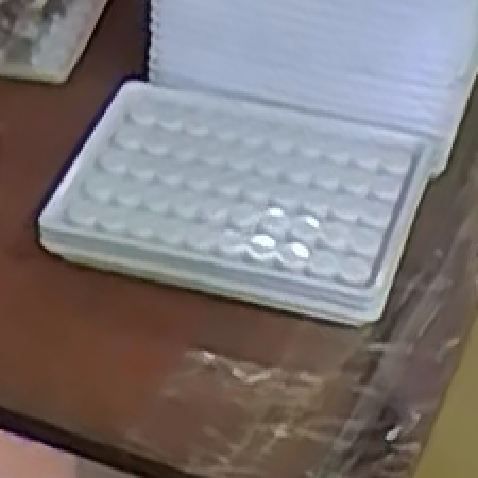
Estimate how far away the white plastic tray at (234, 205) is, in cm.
50.1
